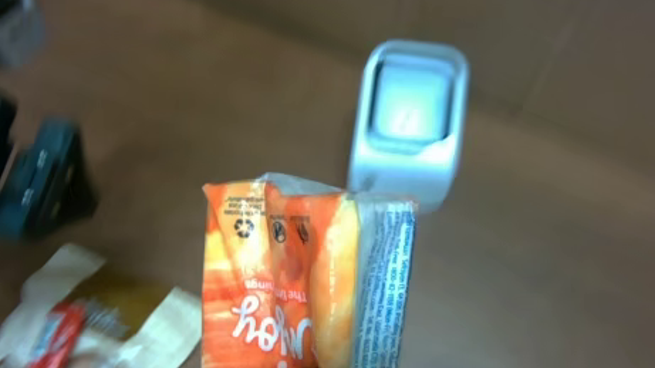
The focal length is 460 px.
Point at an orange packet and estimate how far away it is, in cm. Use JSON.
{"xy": [307, 242], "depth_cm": 9.5}
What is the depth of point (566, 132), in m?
0.474
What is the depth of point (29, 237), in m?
0.230
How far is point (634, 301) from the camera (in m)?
0.403
